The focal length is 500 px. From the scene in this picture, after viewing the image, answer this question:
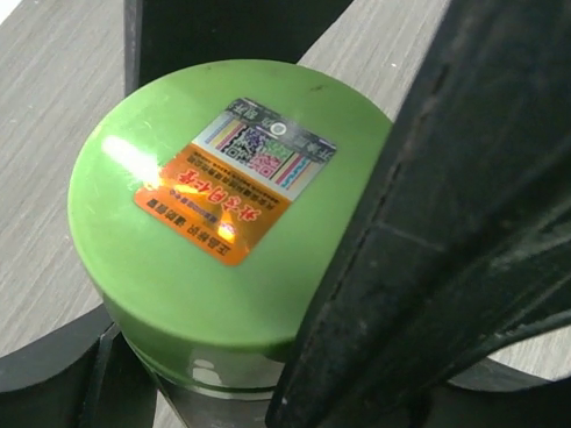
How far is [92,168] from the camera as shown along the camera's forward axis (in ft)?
0.223

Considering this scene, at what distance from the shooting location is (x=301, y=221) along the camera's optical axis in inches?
2.53

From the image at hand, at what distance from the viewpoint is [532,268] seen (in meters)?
0.045

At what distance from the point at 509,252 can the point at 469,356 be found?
0.027m

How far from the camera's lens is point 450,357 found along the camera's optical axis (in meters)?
0.061

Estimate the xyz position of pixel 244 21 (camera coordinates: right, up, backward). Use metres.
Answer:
(-0.008, 0.035, -0.091)

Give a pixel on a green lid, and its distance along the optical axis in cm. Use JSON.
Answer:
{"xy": [220, 207], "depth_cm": 6.5}

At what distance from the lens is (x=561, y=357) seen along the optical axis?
336 mm

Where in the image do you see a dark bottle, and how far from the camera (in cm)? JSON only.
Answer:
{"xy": [232, 415], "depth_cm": 8.2}

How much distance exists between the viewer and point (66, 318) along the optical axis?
0.384 m

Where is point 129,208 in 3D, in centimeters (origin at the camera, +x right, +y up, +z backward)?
(-2.1, 0.1, -6.5)

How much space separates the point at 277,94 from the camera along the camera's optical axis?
0.079 metres

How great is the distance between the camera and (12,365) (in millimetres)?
75

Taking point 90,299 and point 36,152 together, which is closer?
point 90,299

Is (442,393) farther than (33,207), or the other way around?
(33,207)

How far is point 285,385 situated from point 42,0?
1.992 ft

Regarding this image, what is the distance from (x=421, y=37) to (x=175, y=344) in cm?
45.8
